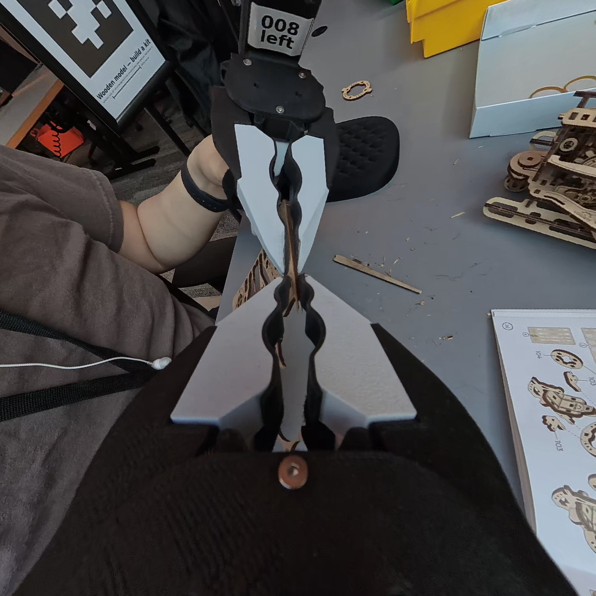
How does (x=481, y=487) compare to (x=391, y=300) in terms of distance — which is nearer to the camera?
(x=481, y=487)

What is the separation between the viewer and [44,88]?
1.53 metres

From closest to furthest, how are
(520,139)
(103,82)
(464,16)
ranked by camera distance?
(520,139) < (464,16) < (103,82)

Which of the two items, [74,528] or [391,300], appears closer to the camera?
[74,528]

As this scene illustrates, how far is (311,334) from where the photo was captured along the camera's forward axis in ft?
0.36

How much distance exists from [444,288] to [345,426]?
20.2 cm

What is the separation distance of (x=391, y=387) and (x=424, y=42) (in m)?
0.49

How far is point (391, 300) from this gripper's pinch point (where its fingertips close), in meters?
0.13

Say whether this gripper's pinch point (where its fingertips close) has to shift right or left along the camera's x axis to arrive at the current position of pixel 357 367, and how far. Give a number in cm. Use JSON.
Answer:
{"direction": "right", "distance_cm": 2.0}

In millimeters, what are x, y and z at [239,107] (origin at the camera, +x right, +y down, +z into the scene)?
(-40, -128, 168)

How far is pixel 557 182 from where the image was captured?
19.5 centimetres

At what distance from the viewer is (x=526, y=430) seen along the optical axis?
159mm

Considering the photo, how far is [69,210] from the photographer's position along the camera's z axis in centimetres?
28.6

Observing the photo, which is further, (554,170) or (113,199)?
(113,199)

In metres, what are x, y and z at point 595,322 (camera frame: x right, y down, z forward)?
(0.210, 0.017, 0.176)

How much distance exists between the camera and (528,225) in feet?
0.69

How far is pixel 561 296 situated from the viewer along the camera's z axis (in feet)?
0.63

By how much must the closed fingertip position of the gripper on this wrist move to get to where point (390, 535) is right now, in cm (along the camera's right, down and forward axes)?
(1.7, 5.3, -11.1)

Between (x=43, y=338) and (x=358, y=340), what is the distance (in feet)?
0.82

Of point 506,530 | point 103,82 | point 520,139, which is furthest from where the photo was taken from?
point 103,82

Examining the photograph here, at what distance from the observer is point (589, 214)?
176 millimetres

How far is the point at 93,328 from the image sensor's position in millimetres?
231

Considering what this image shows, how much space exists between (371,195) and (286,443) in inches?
11.03

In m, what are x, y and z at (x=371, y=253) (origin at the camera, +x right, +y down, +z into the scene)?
(0.078, -0.048, 0.267)

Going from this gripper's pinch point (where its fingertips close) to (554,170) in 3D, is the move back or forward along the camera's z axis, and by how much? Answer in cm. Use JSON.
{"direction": "forward", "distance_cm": 4.5}

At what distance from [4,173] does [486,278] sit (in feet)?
1.51

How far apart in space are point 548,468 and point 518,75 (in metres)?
0.40
